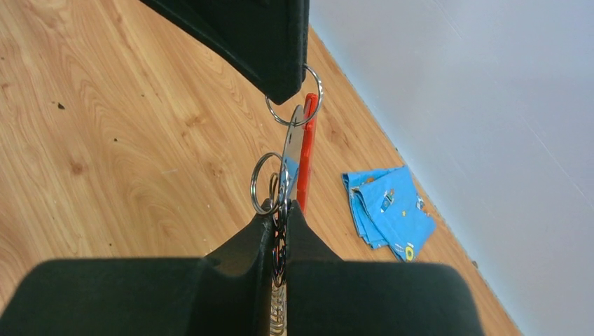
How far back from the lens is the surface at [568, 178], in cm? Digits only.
52.8
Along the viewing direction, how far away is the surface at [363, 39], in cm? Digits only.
70.6
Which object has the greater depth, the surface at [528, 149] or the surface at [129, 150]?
surface at [528, 149]
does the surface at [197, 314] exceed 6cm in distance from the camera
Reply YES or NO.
NO
